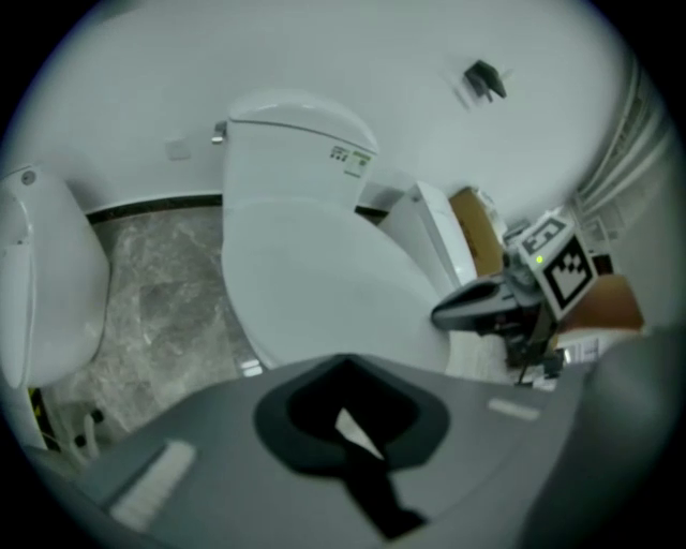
Can you tell me whether point (466, 362) or point (422, 173) is closer to the camera?
Point (422, 173).

Along the viewing direction, how far away is point (247, 349)? I need it in inches. No need to be exact. Spell it out.
Twenty-three inches.

Tell which is farther away: point (291, 145) or point (419, 156).
Point (419, 156).

Please tell me the depth of point (210, 312) as seen from the camera. I need it in inches. No need to be exact. Spell it out.
Twenty-two inches.

Give me the depth of point (486, 188). I need it in inches. No need to be exact. Spell it out.
Forty-two inches.

